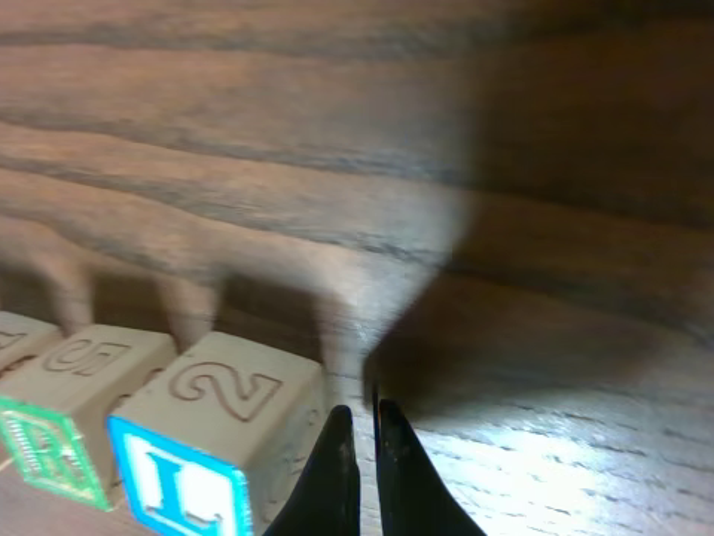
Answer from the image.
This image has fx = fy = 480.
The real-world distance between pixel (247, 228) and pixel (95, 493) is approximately seven centimetres.
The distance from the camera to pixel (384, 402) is nine centimetres.
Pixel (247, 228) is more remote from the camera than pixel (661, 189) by three centimetres.
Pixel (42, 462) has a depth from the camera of eleven centimetres.
